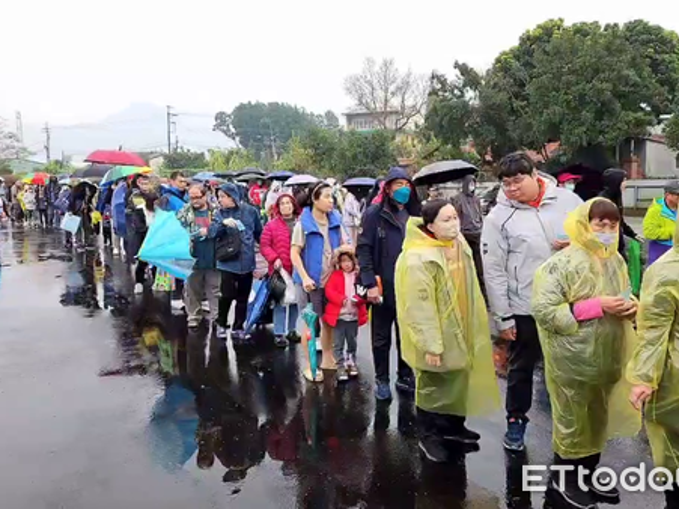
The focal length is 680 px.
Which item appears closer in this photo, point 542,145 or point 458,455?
point 458,455

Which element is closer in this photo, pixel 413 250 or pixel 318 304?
pixel 413 250

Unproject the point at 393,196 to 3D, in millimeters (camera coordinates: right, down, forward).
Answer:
(390, -417, 4923)

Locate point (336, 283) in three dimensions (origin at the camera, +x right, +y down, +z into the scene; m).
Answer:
(-0.02, 0.23, 5.46)

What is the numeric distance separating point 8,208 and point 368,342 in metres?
23.5

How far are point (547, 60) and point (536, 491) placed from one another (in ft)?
76.7

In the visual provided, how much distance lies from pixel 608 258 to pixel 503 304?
74cm

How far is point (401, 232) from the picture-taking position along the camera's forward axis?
195 inches

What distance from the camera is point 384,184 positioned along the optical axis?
4986 millimetres

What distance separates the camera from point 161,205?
8.21 m

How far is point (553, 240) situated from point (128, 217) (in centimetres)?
692

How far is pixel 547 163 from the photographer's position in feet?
90.8

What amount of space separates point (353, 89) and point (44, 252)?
35262mm

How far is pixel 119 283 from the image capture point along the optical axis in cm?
1053

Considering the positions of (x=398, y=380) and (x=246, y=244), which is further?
(x=246, y=244)

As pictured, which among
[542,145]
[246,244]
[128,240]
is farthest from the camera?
[542,145]

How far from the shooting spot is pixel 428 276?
3.79 meters

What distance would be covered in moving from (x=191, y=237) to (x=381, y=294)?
116 inches

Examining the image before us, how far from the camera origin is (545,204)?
3.91 m

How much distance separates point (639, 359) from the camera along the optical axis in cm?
298

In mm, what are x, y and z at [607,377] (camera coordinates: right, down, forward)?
(1300, 595, 3310)

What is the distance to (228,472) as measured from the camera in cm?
395

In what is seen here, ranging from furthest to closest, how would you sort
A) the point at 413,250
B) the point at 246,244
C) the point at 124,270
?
the point at 124,270
the point at 246,244
the point at 413,250
